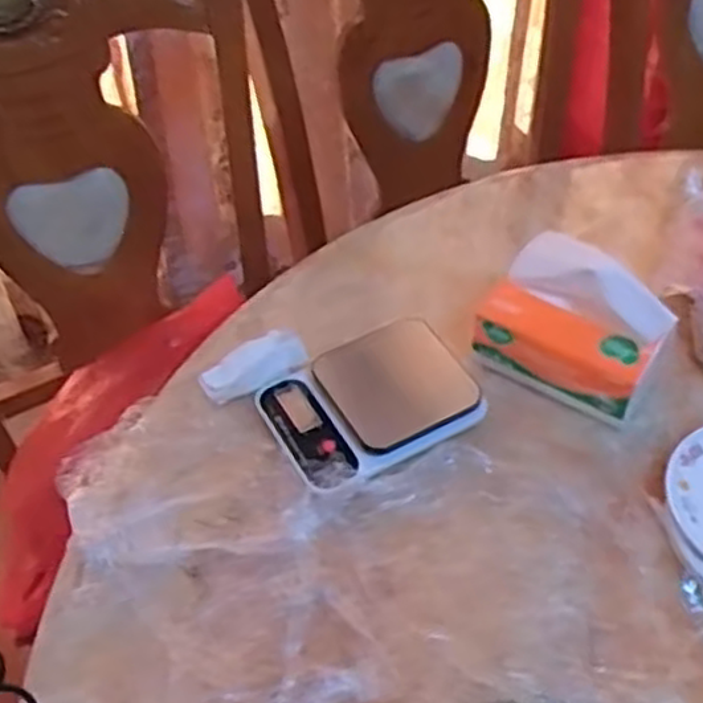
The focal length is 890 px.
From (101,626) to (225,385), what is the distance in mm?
239

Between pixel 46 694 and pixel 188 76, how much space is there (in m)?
0.992

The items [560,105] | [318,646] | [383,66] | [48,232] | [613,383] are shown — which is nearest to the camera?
[318,646]

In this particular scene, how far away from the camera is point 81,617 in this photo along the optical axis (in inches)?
27.25

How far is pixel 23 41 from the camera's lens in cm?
88.7

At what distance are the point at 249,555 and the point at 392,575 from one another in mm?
119

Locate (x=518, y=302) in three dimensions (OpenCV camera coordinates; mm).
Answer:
(151, -44, 808)

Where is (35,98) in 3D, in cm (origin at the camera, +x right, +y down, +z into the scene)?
(-32.7, -26.0, 94.5)

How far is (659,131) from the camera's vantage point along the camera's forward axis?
1.452 m

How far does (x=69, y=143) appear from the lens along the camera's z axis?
100.3 cm

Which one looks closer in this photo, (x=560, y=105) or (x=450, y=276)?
(x=450, y=276)

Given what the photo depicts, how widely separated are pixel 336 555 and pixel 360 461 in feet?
0.265

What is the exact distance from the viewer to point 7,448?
3.775 feet

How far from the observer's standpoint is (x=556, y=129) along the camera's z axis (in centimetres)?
150.3

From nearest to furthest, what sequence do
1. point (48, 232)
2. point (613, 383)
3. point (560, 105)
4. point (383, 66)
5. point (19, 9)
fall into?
1. point (613, 383)
2. point (19, 9)
3. point (48, 232)
4. point (383, 66)
5. point (560, 105)

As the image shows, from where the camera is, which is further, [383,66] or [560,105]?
[560,105]

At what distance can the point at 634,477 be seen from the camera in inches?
29.94

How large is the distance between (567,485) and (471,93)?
2.264 feet

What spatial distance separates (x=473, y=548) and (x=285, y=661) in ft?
0.584

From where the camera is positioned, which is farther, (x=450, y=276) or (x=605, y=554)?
(x=450, y=276)

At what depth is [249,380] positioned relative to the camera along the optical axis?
0.813 meters

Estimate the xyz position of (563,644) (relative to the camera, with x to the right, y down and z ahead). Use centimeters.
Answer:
(16.3, 22.5, 66.7)

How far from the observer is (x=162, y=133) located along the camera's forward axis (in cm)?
148.9
